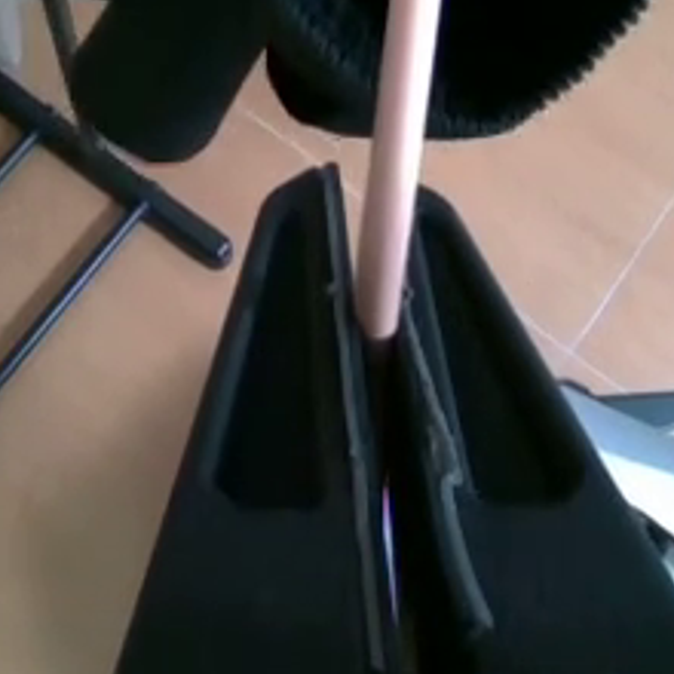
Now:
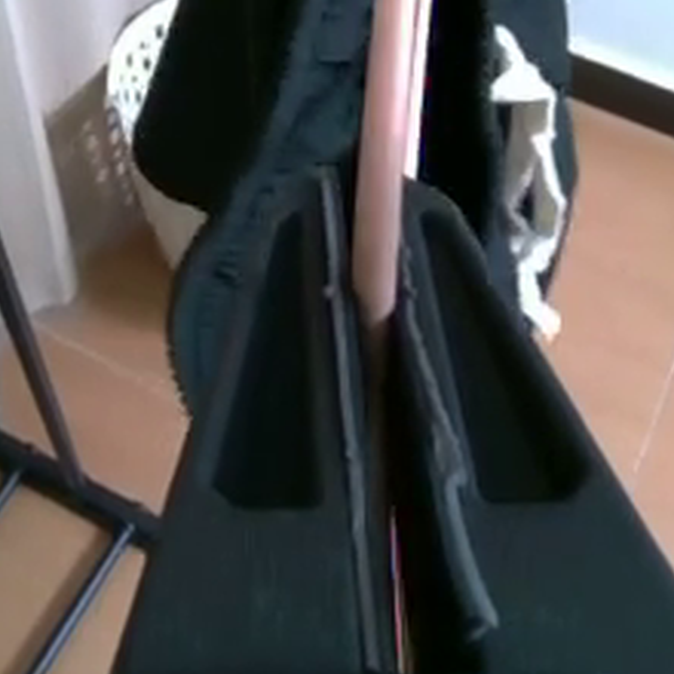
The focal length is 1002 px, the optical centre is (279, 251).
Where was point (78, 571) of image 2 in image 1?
[89, 237]
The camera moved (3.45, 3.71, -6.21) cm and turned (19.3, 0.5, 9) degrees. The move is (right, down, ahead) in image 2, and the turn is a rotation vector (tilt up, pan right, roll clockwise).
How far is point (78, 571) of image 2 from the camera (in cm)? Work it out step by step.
Match in image 1: (89, 237)
Lens distortion: small
Without the rotation = (89, 237) rotated by (-19.3, -0.5, -9) degrees = (96, 619)
Shift in y = 619 - 571 = 48 px
Pixels from centre = 619 - 251 = 368 px
Depth = (focal length · move down - pixels from centre · move ahead) / shift = (1002 · 3.71 - 368 · (-6.21)) / 48 = (3717.42 - (-2285.28)) / 48 = 6002.7 / 48 = 125.1 cm
